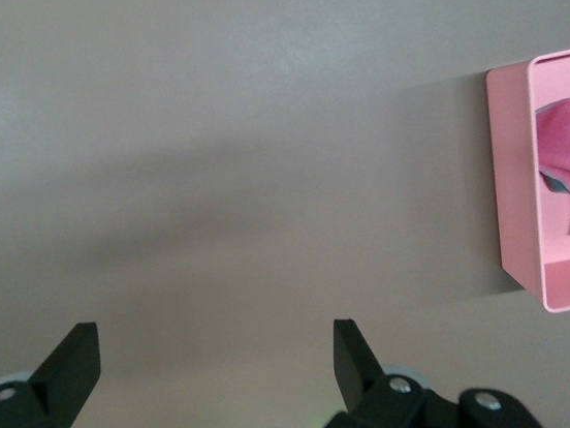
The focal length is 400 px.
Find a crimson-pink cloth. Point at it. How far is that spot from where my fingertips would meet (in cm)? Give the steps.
Where the fingertips would meet: pixel (217, 327), depth ~ 16.4 cm
Crimson-pink cloth: pixel (555, 117), depth ~ 53.4 cm
Forward = object depth - fingertip depth = 53.4 - 16.4 = 37.0 cm
Right of the fingertips ~ 43.0 cm
Down from the fingertips ~ -14.6 cm
Total distance = sqrt(forward**2 + right**2 + down**2) = sqrt(37.0**2 + 43.0**2 + (-14.6)**2) = 58.6 cm
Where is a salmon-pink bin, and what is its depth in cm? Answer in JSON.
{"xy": [534, 215], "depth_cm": 49.2}
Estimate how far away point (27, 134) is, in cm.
57.1
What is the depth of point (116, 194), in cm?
58.7
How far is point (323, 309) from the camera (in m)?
0.618
